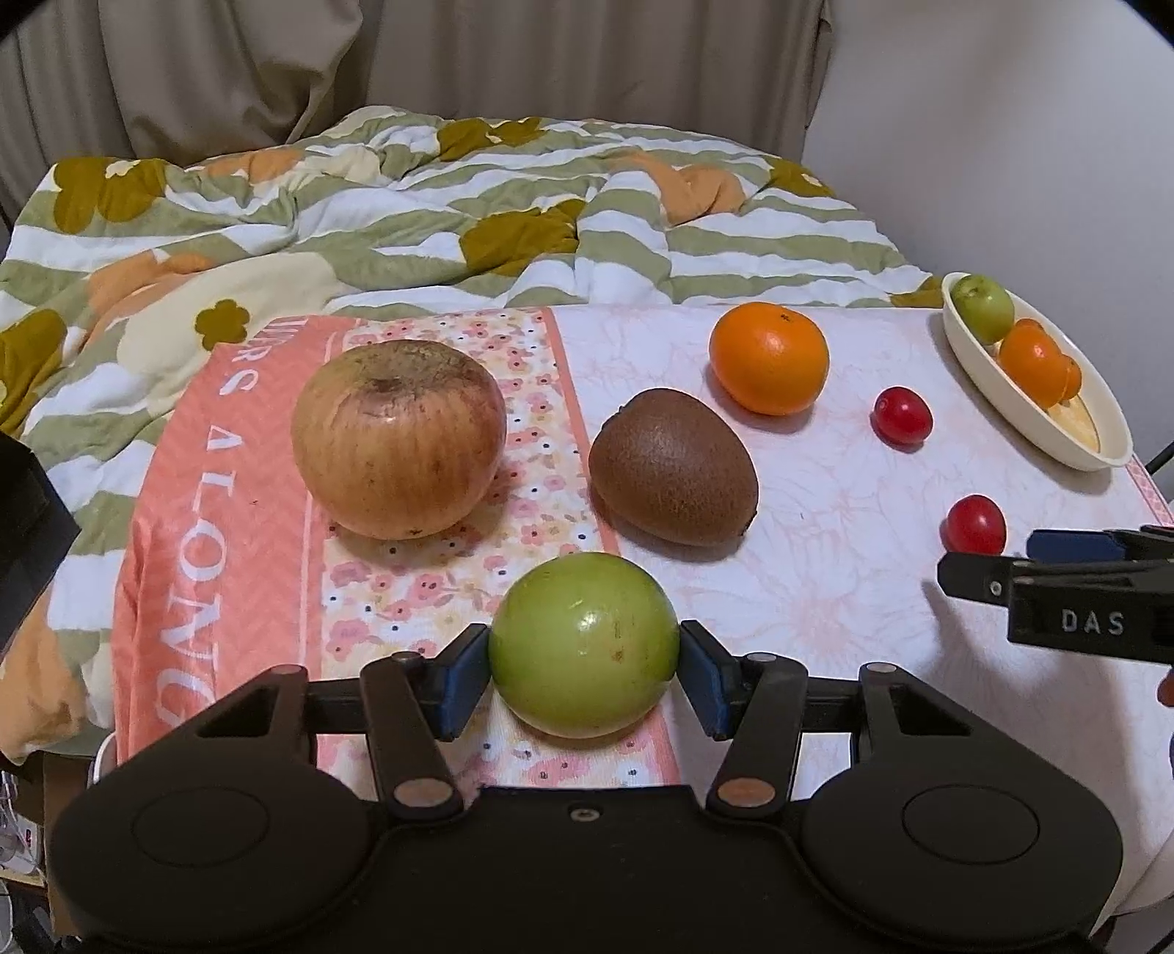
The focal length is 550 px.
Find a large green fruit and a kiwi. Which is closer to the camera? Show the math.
Large green fruit: pixel (585, 641), depth ≈ 12.5 cm
Kiwi: pixel (670, 468), depth ≈ 18.2 cm
Depths: 12.5 < 18.2
Closer to the camera: large green fruit
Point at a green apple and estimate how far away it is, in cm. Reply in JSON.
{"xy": [984, 303], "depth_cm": 29.3}
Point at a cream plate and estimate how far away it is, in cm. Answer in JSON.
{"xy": [1033, 422], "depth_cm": 25.1}
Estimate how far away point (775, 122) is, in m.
1.125
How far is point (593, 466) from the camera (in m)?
0.192
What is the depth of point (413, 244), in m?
0.612
